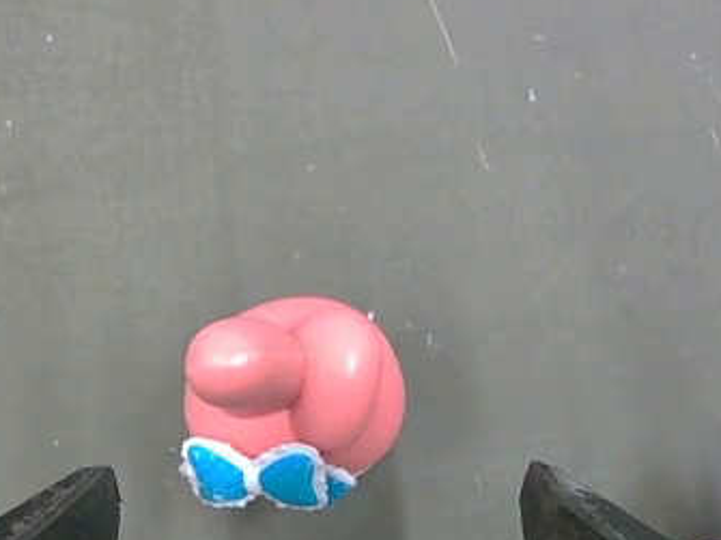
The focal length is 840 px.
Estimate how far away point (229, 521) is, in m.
0.198
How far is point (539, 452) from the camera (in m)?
0.204
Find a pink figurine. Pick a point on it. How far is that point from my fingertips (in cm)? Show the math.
Where the fingertips would meet: pixel (315, 488), depth ≈ 14.9 cm
Pink figurine: pixel (291, 379), depth ≈ 14.2 cm
Forward = object depth - fingertip depth = 14.2 - 14.9 = -0.7 cm
Right of the fingertips ≈ -0.4 cm
Down from the fingertips ≈ -1.9 cm
Total distance = √(forward² + right² + down²) = √((-0.7)² + (-0.4)² + (-1.9)²) = 2.1 cm
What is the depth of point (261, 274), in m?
0.214
